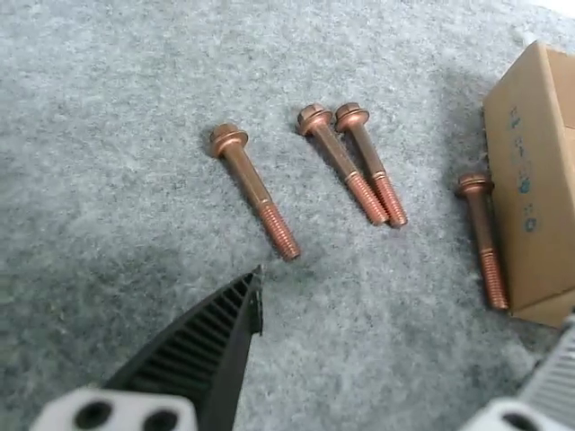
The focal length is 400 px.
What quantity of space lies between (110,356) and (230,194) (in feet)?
0.30

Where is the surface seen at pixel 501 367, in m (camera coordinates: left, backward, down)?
(-0.099, -0.189, 0.071)

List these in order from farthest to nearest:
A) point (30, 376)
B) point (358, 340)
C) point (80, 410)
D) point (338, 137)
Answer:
point (338, 137) → point (358, 340) → point (30, 376) → point (80, 410)

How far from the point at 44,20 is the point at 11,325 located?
0.617 ft

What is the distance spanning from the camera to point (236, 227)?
0.20m

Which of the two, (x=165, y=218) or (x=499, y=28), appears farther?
(x=499, y=28)

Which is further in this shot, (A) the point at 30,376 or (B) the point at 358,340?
(B) the point at 358,340

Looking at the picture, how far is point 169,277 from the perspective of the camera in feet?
0.59

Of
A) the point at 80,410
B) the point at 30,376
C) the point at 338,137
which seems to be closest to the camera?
the point at 80,410

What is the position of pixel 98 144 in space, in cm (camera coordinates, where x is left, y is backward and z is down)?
(9.7, -20.9, -3.7)

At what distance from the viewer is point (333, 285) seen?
0.19 meters

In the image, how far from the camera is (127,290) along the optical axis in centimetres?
17.4

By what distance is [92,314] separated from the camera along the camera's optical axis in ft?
0.55

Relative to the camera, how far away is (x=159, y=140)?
217 mm

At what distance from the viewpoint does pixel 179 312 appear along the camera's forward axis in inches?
6.84

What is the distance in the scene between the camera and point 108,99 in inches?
8.83

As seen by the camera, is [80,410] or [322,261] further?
[322,261]

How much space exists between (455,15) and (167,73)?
240 millimetres

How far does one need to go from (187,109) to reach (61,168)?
2.88 inches

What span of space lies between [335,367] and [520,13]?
1.150ft

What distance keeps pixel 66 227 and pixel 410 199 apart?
0.17 metres

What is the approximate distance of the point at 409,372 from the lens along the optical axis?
7.09 inches

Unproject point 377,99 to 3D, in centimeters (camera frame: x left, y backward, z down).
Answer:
(-5.8, -26.5, -7.6)
